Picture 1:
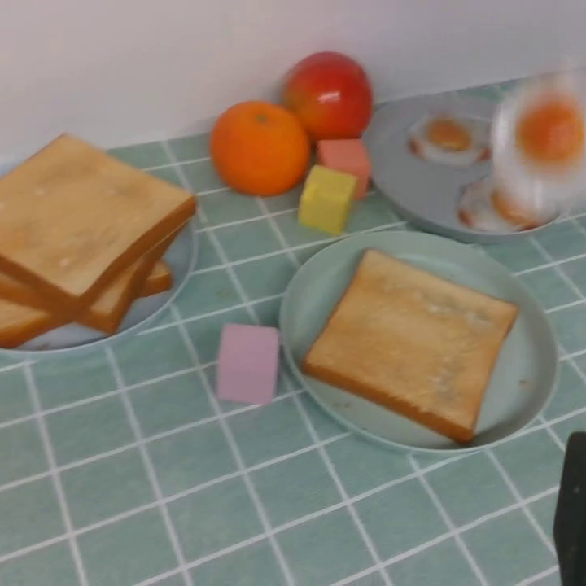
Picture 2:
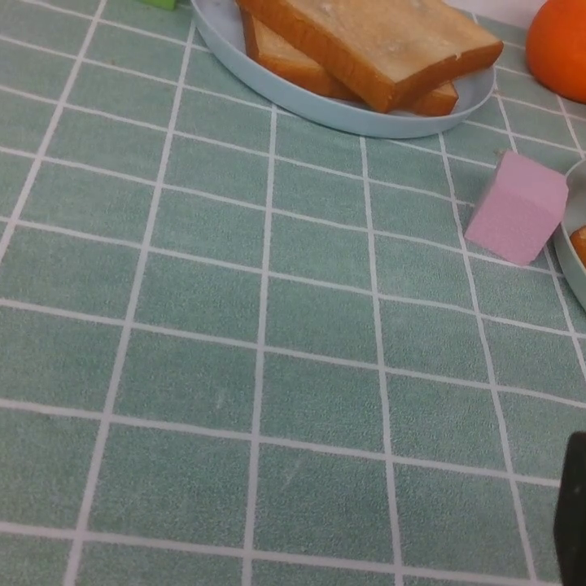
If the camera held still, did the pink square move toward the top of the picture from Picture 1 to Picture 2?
yes
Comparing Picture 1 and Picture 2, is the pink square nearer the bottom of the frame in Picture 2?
no
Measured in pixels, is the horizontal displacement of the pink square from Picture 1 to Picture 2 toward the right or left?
right
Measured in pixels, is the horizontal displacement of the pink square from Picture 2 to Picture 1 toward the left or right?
left
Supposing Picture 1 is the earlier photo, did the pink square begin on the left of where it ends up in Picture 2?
yes
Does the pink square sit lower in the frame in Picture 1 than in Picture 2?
yes
